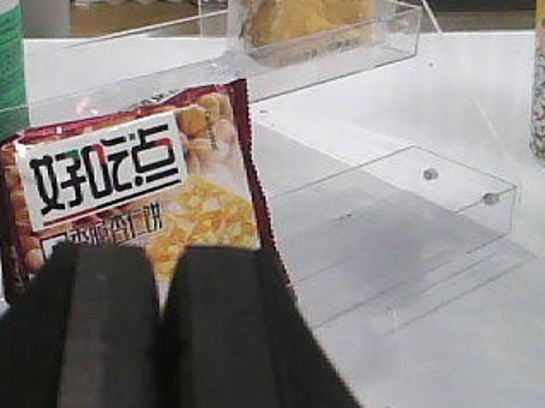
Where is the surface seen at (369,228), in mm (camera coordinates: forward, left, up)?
(541, -60, -15)

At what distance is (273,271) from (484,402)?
31.7 cm

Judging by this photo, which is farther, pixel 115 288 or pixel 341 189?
pixel 341 189

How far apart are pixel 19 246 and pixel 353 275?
0.702ft

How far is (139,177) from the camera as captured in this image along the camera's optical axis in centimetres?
36.9

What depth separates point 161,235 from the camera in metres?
0.379

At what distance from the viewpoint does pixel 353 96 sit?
754mm

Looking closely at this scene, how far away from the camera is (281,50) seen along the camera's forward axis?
0.477 meters

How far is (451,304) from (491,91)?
0.344 meters

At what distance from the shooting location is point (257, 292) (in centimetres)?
10.5

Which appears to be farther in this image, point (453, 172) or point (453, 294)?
point (453, 172)

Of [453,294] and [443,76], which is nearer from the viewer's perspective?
[453,294]

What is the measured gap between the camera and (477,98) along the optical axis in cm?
75.1

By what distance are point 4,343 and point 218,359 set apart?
0.073 feet

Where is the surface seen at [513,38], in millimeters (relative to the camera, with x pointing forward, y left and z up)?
(906, -249, 174)

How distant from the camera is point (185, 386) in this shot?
0.280 feet

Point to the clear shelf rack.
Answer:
(132, 50)

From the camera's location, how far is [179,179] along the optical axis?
0.383 metres
